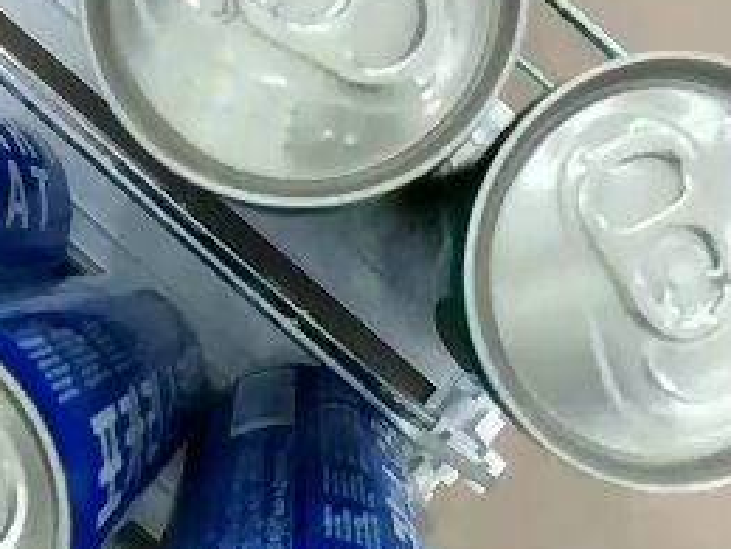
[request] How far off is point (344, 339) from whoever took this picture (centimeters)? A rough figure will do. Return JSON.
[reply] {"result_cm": 25}
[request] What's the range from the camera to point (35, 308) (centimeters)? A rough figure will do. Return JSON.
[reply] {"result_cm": 14}
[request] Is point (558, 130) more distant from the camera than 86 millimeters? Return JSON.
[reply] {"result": true}
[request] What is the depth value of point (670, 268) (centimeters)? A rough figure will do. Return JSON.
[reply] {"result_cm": 12}
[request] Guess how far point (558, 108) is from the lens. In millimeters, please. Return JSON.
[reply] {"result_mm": 115}
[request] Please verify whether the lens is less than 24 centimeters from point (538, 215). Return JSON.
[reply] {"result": true}
